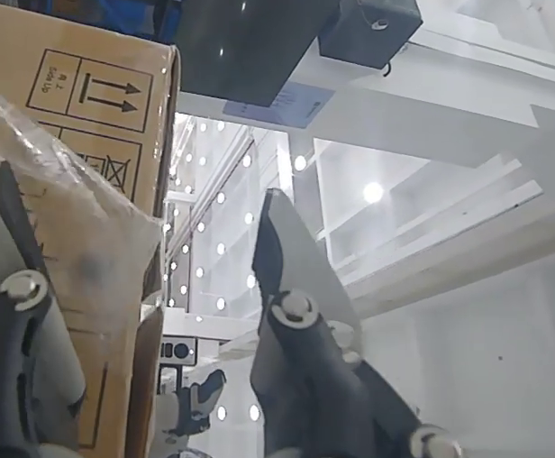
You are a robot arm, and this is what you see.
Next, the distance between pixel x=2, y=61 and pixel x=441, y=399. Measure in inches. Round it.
~229 inches
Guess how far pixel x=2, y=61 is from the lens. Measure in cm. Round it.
The camera is 15 centimeters from pixel x=2, y=61.
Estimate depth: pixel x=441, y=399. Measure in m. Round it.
5.31 meters from the camera.
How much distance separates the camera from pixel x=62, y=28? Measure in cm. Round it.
About 17 centimeters.
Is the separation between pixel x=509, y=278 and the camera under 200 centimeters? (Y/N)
N.
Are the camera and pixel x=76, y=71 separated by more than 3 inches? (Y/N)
Y.
